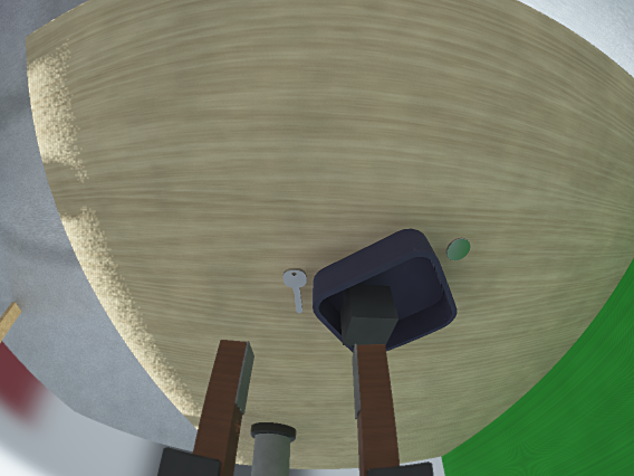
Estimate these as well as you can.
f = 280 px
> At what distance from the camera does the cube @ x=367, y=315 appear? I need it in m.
about 0.206 m
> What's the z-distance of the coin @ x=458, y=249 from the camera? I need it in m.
about 0.218 m
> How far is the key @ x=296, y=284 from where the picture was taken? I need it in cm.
about 23.6 cm
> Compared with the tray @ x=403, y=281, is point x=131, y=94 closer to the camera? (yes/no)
yes
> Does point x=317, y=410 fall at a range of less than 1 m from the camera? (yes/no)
yes
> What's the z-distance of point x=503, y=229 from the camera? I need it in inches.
about 8.2 in
